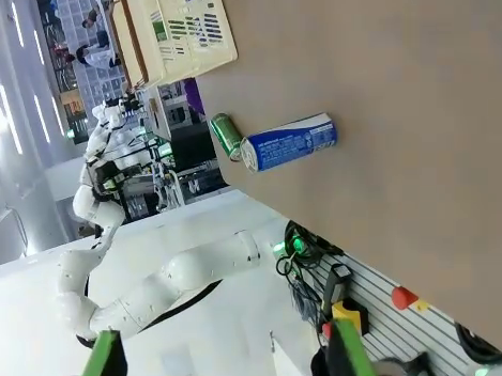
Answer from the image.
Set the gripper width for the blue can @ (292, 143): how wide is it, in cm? About 4.9 centimetres.
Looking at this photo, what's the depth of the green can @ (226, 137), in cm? About 91.4 centimetres.
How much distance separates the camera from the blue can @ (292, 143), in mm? About 504 millimetres.
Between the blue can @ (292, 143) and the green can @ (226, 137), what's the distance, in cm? About 42.3 centimetres.
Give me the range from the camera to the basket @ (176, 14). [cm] About 71.6 centimetres.
